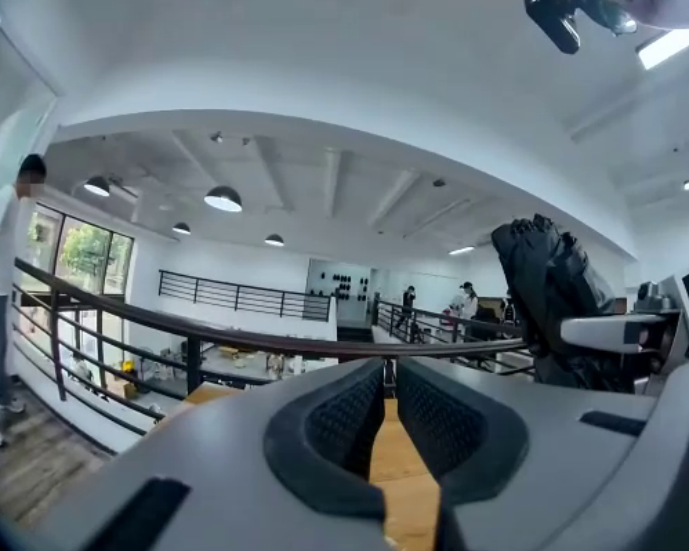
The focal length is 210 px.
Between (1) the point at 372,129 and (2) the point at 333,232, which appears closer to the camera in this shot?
(1) the point at 372,129

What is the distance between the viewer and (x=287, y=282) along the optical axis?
6.863m

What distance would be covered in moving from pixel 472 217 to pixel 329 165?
3.774 m

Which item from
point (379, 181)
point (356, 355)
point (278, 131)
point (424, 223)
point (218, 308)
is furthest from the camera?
point (218, 308)

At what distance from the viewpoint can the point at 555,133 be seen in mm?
1361

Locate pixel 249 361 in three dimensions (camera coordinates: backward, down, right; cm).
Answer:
(-723.8, 310.1, -350.5)

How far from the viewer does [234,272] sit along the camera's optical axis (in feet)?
21.373

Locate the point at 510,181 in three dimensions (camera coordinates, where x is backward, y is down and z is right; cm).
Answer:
(-117.4, -71.5, 124.2)

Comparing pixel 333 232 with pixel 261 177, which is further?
pixel 333 232

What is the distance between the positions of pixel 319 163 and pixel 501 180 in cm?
350.5

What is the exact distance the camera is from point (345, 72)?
1076mm

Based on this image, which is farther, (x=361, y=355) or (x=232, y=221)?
(x=232, y=221)

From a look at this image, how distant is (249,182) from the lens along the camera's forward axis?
4606 mm

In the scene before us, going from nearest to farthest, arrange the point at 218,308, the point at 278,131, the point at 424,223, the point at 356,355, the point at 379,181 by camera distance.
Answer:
the point at 356,355, the point at 278,131, the point at 379,181, the point at 424,223, the point at 218,308

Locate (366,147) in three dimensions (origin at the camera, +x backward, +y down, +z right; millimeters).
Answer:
(-1185, -822, 118)

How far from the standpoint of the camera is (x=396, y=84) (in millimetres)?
1118

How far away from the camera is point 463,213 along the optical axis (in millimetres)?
4467

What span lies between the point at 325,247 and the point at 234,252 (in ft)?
9.817

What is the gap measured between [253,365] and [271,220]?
4.960 m

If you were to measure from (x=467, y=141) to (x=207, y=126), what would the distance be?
1.807 meters

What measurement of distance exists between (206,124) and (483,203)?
4.905 meters

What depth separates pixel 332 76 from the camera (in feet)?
3.485

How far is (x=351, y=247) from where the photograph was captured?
691.9 centimetres
